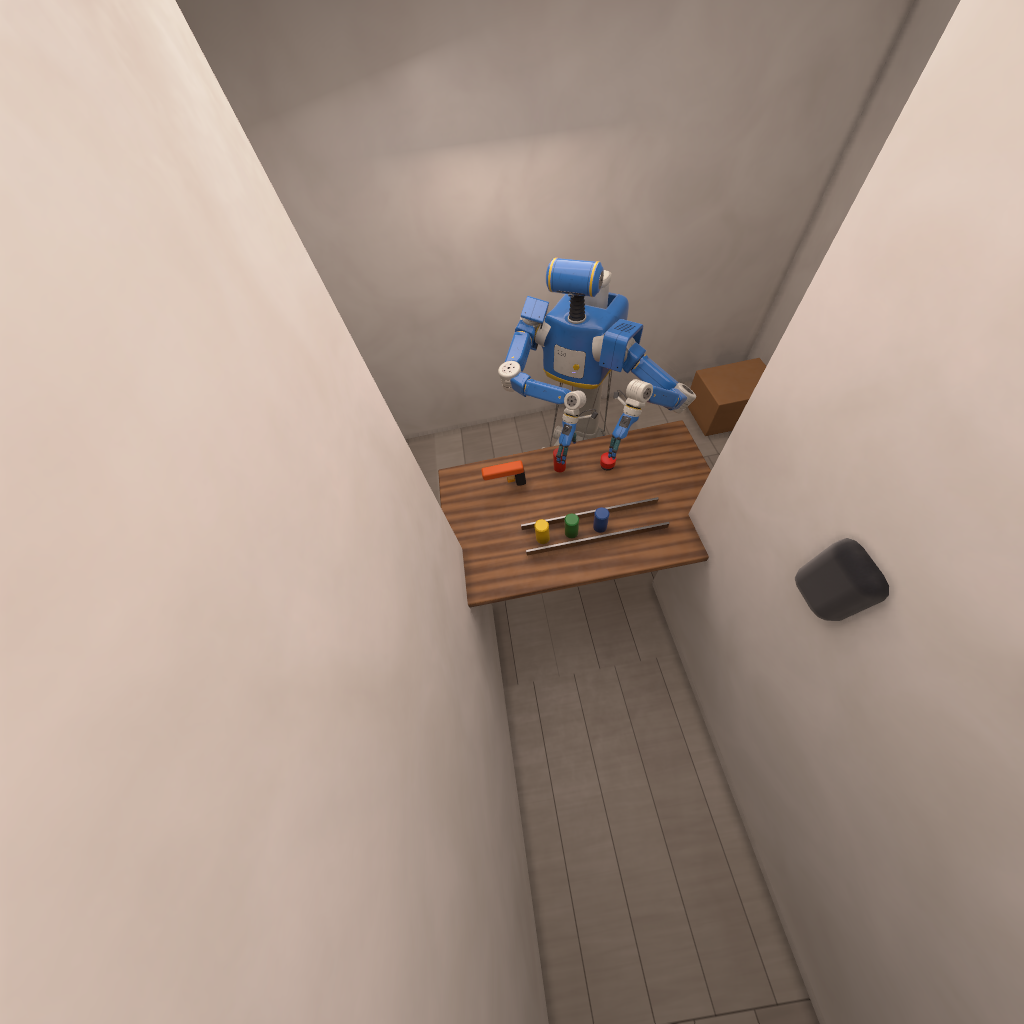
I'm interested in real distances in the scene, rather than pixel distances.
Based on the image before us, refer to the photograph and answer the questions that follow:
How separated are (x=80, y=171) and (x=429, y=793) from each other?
0.886m

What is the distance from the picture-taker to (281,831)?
0.336 metres

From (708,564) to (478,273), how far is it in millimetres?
1911

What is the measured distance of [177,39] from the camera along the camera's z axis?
412mm

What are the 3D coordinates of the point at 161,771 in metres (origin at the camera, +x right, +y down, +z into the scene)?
(-0.229, 0.169, 0.248)

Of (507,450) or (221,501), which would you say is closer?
(221,501)

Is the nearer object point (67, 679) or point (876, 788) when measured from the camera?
point (67, 679)

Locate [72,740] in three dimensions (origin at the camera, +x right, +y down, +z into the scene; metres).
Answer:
(-0.238, 0.124, 0.206)

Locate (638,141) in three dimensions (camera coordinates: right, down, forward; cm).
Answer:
(58.3, -170.7, 174.9)

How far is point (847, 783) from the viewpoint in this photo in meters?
0.957

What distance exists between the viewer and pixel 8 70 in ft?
0.789

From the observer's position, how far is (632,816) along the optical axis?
5.501 feet

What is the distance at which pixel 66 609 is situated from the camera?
0.215 metres

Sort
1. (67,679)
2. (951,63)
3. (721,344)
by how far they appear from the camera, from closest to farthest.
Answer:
(67,679) → (951,63) → (721,344)

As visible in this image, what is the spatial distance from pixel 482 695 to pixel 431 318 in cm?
207.3

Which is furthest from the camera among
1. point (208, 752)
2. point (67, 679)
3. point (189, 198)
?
point (189, 198)

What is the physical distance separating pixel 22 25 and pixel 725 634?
5.984 feet

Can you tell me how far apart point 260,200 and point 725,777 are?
2396mm

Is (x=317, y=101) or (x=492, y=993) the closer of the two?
(x=492, y=993)

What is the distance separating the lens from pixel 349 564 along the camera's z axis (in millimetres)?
564

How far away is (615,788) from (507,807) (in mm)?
589

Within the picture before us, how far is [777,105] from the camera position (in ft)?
5.647

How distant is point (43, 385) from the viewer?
225 mm
